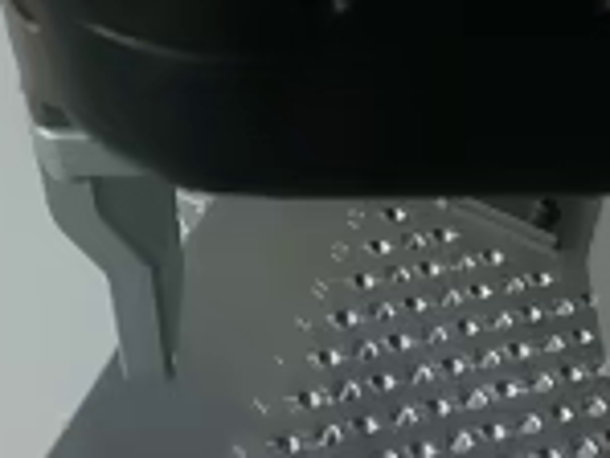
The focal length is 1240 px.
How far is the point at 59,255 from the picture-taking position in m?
0.43

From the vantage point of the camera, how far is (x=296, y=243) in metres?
0.45

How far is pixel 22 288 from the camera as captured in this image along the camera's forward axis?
411 mm

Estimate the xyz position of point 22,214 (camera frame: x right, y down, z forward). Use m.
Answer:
(-0.100, -0.005, 0.442)

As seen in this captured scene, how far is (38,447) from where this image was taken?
364mm

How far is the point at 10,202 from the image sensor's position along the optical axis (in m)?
0.45

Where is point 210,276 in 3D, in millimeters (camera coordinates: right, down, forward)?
(-32, 16, 424)

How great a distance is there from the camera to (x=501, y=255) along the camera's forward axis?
0.47 meters

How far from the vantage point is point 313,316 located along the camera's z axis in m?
0.42

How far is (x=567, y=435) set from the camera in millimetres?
415

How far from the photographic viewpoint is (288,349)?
1.346 feet

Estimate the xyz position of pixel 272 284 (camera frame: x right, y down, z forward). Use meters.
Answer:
(-0.011, 0.019, 0.429)
